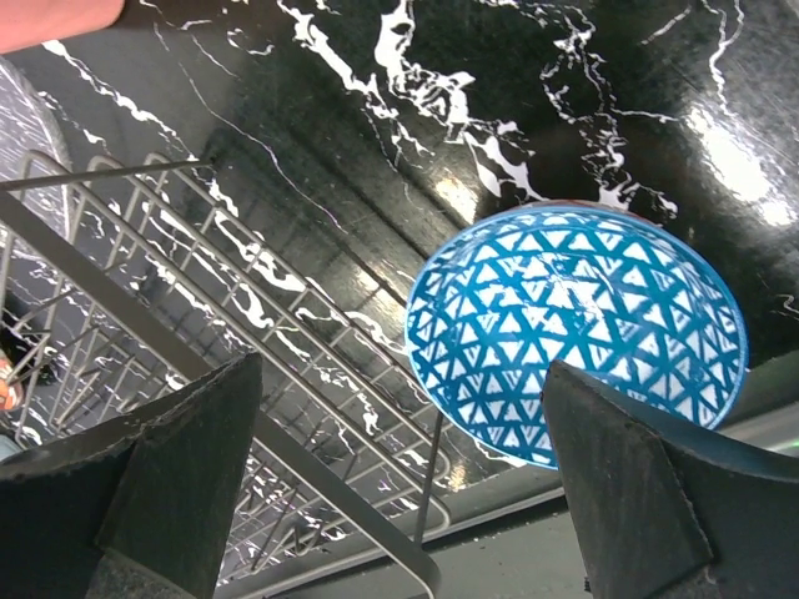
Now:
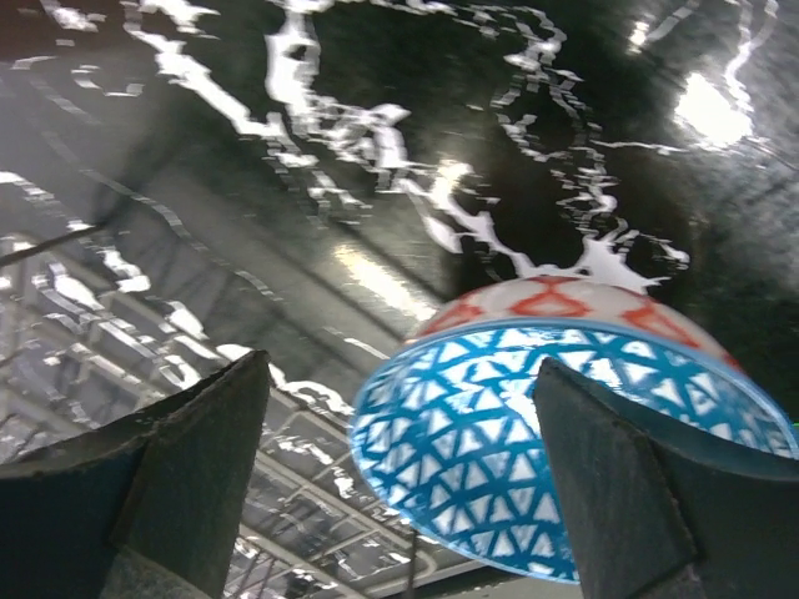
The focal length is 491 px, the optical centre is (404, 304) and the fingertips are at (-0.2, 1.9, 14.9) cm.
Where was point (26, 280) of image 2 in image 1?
[136, 206]
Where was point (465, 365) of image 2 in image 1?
[495, 289]
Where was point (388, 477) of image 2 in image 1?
[425, 364]
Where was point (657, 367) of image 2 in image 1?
[648, 294]
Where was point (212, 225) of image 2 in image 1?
[304, 164]
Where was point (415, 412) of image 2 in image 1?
[451, 321]
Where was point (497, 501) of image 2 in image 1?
[510, 406]
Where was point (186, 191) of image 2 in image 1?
[289, 134]
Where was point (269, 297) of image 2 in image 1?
[338, 231]
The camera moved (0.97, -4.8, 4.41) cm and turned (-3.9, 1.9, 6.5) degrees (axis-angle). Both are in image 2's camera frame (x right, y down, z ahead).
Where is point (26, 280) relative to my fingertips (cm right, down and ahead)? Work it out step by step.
Match in image 1: (136, 206)
Lens distortion: small
With the camera's turn undone = (136, 206) rotated by (3.9, -1.9, -6.5) degrees = (99, 202)
Disparity in y = 202 - 280 = -78 px
Pixels from centre = 202 - 304 = -102 px
Depth = (focal length * move down - pixels from centre * move ahead) / disparity = (491 * (-4.8) - (-102) * 4.41) / (-78) = (-2356.8 - (-449.82)) / (-78) = -1906.98 / (-78) = 24.4 cm
Right of the camera: about -19.0 cm
Down from the camera: about -1.3 cm
From the fingertips = (right, down, depth) - fingertips = (-19.0, -1.3, 24.4) - (-0.2, 1.9, 14.9) = (-18.8, -3.2, 9.5) cm
Is that point where the fingertips would close? no
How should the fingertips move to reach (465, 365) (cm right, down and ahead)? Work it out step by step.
Match in image 1: (495, 289)
Lens distortion: small
With the camera's turn undone = (495, 289) rotated by (3.9, -1.9, -6.5) degrees = (475, 246)
Disparity in y = 246 - 365 = -119 px
Pixels from centre = 246 - 304 = -58 px
Depth = (focal length * move down - pixels from centre * move ahead) / disparity = (491 * (-4.8) - (-58) * 4.41) / (-119) = (-2356.8 - (-255.78)) / (-119) = -2101.02 / (-119) = 17.7 cm
Right of the camera = (x - centre x) * depth / focal length = (465 - 404) * 17.7 / 491 = 2.2 cm
Down from the camera = (y - centre y) * depth / focal length = (365 - 304) * 17.7 / 491 = 2.2 cm
From the fingertips = (right, down, depth) - fingertips = (2.2, 2.2, 17.7) - (-0.2, 1.9, 14.9) = (2.4, 0.3, 2.8) cm
Is that point where the fingertips would close? no
